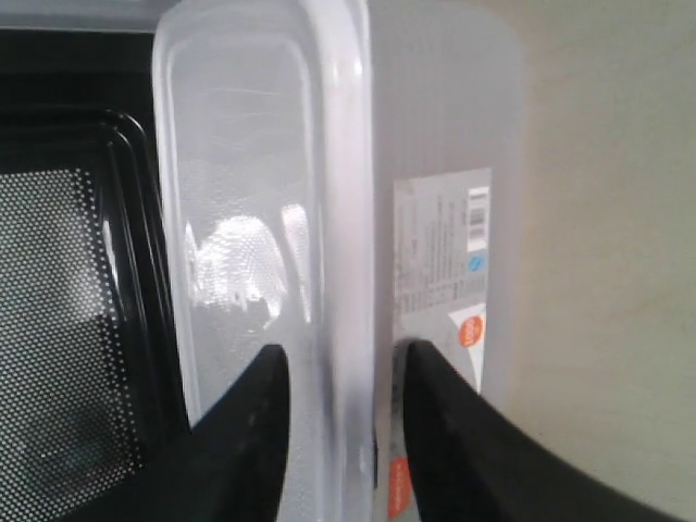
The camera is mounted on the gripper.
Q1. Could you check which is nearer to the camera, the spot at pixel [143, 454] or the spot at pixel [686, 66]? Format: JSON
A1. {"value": "spot at pixel [686, 66]"}

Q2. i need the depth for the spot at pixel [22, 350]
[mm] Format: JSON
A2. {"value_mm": 243}

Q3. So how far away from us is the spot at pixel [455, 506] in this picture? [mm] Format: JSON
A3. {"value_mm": 76}

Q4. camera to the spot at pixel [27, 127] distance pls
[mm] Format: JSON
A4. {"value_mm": 247}

